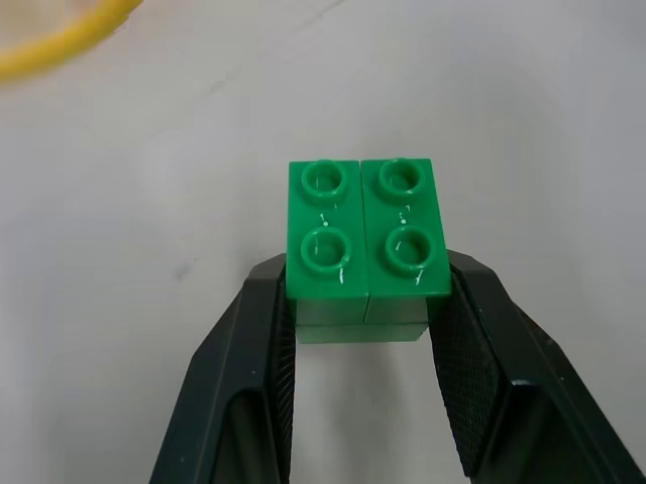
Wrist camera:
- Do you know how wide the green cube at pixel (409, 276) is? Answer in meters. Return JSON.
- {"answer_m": 0.016}
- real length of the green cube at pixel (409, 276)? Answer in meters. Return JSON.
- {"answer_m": 0.037}
